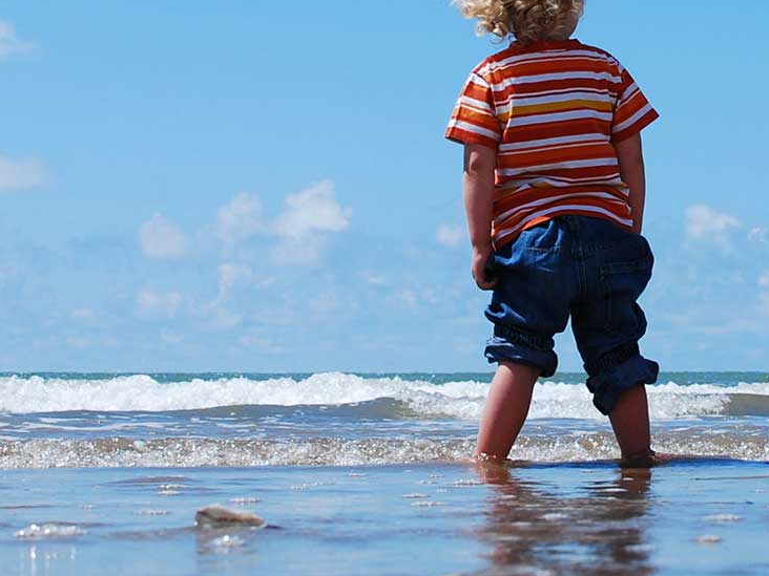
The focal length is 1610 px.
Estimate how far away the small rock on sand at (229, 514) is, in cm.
337.5
